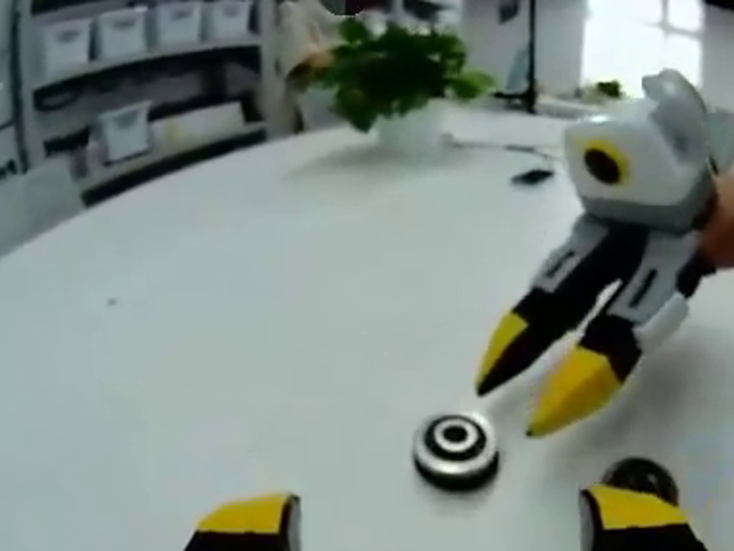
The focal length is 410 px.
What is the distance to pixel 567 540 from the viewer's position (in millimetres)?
138

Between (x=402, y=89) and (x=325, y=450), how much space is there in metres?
0.692

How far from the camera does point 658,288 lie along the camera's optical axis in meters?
0.159

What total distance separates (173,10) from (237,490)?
7.561ft

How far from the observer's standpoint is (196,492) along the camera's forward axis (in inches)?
7.18

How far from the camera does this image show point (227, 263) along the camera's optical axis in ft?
1.416

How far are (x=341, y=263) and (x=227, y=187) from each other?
45.9 centimetres

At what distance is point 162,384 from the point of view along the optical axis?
10.28 inches

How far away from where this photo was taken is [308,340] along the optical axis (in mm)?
295

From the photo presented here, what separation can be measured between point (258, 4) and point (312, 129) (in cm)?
141.7

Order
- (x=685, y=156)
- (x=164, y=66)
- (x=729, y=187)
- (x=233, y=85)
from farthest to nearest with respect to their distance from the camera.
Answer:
(x=233, y=85) > (x=164, y=66) > (x=729, y=187) > (x=685, y=156)

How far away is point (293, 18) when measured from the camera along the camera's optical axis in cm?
132.2

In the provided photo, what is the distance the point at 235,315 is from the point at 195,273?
0.117m

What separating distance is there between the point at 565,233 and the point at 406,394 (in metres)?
0.316

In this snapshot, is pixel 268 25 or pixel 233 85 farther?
pixel 233 85

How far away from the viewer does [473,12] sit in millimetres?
4212

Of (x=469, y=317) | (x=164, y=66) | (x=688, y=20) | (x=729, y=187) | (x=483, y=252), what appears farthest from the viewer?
(x=688, y=20)

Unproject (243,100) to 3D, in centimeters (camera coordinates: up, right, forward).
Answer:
(122.6, -90.6, 261.7)

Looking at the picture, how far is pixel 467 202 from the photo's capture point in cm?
55.1

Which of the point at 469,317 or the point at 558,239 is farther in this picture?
the point at 558,239

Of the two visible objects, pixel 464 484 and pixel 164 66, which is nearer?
pixel 464 484

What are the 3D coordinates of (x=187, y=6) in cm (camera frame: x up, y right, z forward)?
(142.3, -101.6, 168.2)

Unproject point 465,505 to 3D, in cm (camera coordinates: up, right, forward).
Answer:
(-10.8, 4.3, 16.5)
